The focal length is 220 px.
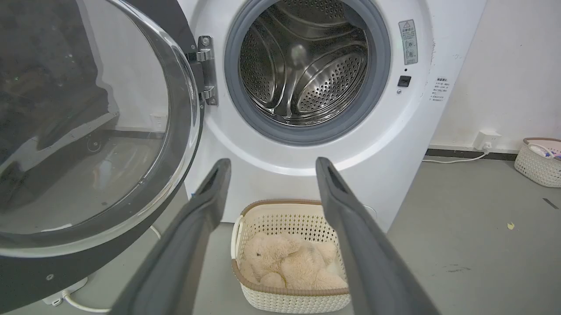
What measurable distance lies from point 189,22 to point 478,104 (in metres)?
1.23

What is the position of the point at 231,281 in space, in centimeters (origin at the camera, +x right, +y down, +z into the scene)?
(-12.0, 32.8, 53.8)

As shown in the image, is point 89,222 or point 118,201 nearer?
point 89,222

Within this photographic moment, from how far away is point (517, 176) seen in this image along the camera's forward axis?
958 millimetres

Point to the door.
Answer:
[88,131]

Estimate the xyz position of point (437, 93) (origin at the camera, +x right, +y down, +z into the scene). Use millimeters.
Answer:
(321, -118, 423)

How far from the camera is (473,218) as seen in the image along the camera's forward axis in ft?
2.44

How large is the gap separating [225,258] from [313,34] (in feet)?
2.46

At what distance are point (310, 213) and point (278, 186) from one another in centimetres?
12.1

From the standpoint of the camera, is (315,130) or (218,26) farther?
(315,130)

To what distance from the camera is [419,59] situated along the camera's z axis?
1.350 ft

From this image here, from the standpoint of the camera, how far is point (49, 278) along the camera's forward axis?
24.7cm

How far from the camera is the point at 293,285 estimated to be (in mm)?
456

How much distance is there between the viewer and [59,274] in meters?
0.26

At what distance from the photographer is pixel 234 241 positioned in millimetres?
448

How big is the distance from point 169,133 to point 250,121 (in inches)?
7.76

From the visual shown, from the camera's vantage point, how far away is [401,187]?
0.55m

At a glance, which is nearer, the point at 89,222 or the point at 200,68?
the point at 89,222
